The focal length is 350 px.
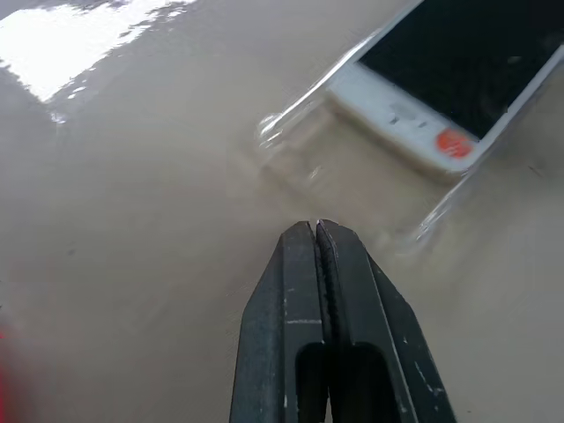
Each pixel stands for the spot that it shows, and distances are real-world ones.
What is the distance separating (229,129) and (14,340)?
0.08 meters

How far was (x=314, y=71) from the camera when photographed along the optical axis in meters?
0.12

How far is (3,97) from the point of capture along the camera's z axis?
0.381ft

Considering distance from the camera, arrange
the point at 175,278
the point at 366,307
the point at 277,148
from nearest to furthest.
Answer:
the point at 366,307
the point at 175,278
the point at 277,148

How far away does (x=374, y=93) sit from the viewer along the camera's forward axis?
114mm

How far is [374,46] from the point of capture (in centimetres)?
12.2

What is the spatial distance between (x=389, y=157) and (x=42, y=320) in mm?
108

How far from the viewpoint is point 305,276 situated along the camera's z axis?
6.9cm

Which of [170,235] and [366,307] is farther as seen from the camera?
[170,235]

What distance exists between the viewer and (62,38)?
0.424 ft

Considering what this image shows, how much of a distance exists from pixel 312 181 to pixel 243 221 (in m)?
0.03

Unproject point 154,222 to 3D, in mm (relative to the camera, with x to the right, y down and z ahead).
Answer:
(-36, 3, 99)

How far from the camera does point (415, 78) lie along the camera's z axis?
0.12 meters

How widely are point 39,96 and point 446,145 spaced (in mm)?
135

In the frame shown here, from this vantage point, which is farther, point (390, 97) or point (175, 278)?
point (390, 97)

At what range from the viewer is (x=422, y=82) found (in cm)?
11.5

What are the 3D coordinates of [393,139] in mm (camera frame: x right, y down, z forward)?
(35, -23, 109)
